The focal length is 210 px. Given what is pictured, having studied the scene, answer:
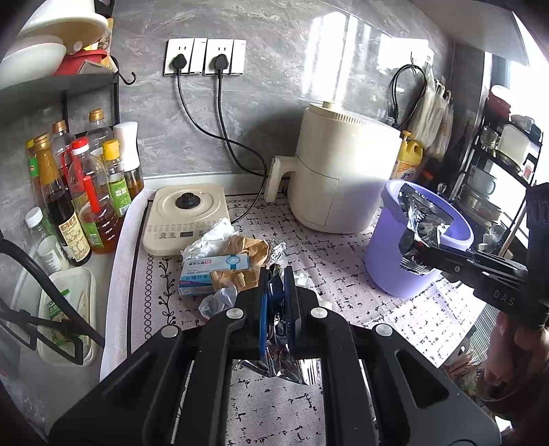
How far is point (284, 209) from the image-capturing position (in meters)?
0.52

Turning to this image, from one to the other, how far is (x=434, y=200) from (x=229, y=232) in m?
0.42

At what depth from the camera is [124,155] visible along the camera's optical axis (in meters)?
0.34

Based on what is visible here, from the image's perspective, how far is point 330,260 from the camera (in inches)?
15.58

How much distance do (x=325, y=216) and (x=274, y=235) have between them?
0.11 meters

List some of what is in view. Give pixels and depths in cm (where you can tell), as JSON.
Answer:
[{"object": "crumpled foil wrapper", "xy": [281, 357]}, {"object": "silver snack bag", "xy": [424, 220], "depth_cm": 18.1}, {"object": "white appliance", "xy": [343, 172], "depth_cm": 36.8}, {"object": "purple bucket", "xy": [388, 240], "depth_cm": 30.7}, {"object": "patterned mat", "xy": [343, 261], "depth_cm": 39.8}]

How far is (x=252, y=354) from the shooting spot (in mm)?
65

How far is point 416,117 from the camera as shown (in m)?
0.55

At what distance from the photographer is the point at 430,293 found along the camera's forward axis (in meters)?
0.34

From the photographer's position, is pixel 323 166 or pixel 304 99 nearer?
pixel 323 166

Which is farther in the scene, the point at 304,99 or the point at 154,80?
the point at 304,99

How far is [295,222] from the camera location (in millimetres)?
481

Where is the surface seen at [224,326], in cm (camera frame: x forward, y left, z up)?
(7.1, 1.9, -4.0)

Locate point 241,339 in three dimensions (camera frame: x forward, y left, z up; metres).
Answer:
(0.069, 0.012, -0.045)

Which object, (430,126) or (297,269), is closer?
(297,269)

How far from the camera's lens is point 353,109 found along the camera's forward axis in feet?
1.73

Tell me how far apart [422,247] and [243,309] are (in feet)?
0.57

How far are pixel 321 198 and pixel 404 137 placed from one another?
45.1 cm
